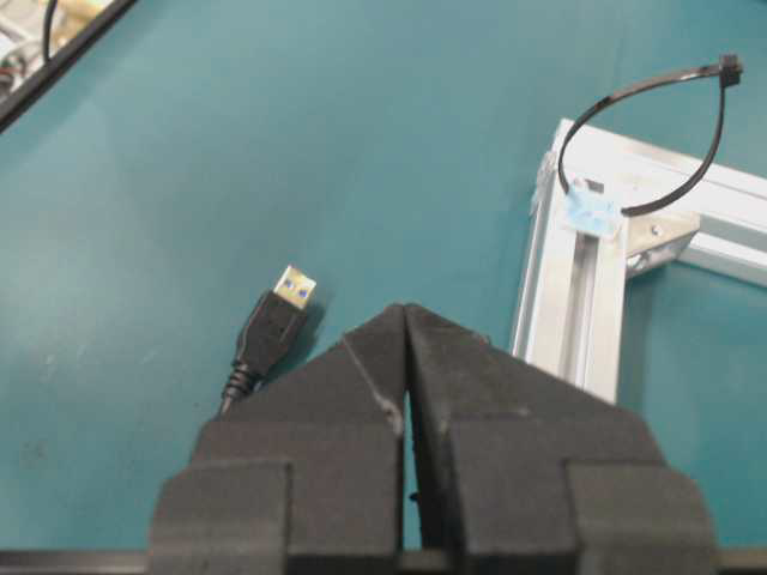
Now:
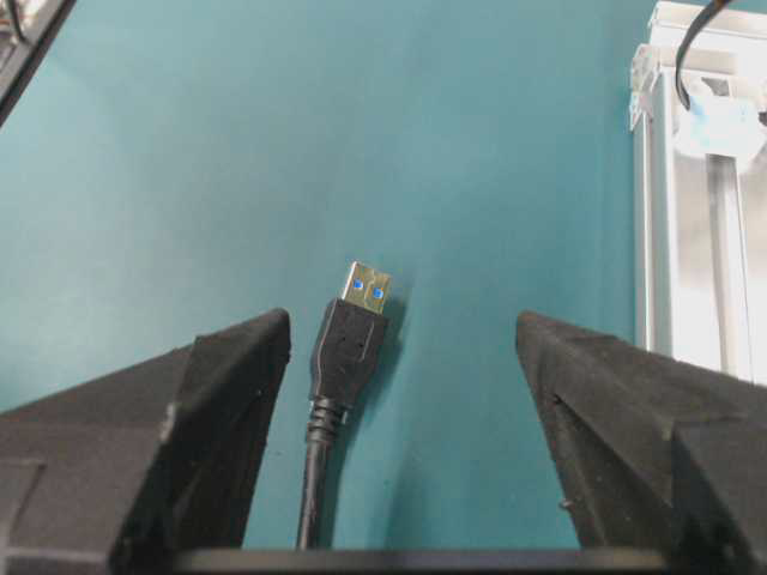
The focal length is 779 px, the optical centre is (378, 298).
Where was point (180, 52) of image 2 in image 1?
[178, 88]
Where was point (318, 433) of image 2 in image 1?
[233, 389]
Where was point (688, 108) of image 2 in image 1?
[566, 194]
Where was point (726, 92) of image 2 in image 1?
[601, 191]
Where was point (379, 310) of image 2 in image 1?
[302, 307]
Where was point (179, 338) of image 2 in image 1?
[132, 302]
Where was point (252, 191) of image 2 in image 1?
[216, 203]
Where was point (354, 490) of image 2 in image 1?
hidden
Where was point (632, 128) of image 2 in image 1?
[531, 214]
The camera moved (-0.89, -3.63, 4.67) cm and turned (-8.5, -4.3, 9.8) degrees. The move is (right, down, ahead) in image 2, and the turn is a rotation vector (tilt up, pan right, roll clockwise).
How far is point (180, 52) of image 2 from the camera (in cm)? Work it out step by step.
In image 1: (178, 88)
Lens distortion: small
Corrected for the turn = (178, 88) rotated by (8.5, 4.3, -9.8) degrees = (187, -2)
Parallax in y = -2 - 52 = -54 px
Pixels from centre = -2 - 298 = -300 px
Depth = (focal length * move down - pixels from centre * move ahead) / parallax = (779 * (-3.63) - (-300) * 4.67) / (-54) = (-2827.77 - (-1401)) / (-54) = -1426.77 / (-54) = 26.4 cm
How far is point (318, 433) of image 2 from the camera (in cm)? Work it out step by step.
In image 1: (233, 389)
Lens distortion: small
Corrected for the turn = (233, 389) rotated by (8.5, 4.3, -9.8) degrees = (301, 291)
Parallax in y = 291 - 433 = -142 px
Pixels from centre = 291 - 298 = -7 px
Depth = (focal length * move down - pixels from centre * move ahead) / parallax = (779 * (-3.63) - (-7) * 4.67) / (-142) = (-2827.77 - (-32.69)) / (-142) = -2795.08 / (-142) = 19.7 cm
